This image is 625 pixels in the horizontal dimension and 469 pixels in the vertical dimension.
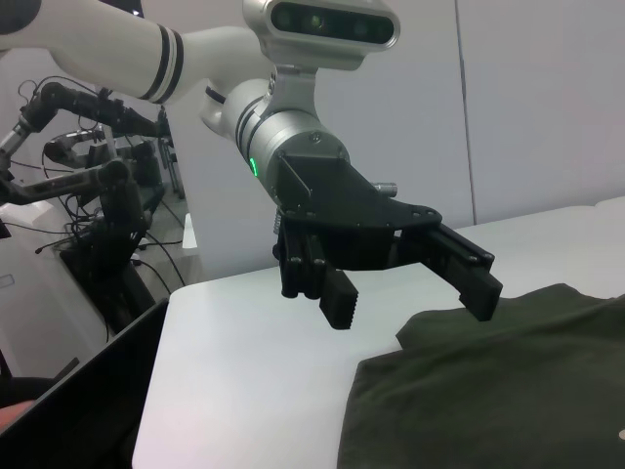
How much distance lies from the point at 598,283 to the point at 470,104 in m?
0.342

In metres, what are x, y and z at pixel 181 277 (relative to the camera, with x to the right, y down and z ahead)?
(-0.516, 0.154, 2.228)

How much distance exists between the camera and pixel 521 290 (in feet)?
1.982

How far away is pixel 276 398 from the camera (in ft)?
1.589

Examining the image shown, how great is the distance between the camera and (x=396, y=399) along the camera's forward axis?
44.1 cm

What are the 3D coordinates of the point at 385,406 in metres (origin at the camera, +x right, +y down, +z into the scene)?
(0.049, 0.124, 0.434)

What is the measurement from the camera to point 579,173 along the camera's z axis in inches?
34.60

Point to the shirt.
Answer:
(507,391)

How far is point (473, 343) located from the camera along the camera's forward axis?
0.492m

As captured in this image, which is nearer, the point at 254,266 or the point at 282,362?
the point at 282,362

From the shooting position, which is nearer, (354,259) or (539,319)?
(354,259)

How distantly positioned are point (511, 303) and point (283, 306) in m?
0.246

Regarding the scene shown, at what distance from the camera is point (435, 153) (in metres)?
0.843

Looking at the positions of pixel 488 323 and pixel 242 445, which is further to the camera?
pixel 488 323

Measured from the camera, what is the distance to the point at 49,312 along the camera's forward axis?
171.1 cm

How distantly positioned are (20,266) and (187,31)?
1.152 metres

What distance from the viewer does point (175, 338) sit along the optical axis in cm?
63.2

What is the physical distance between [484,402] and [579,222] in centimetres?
44.5
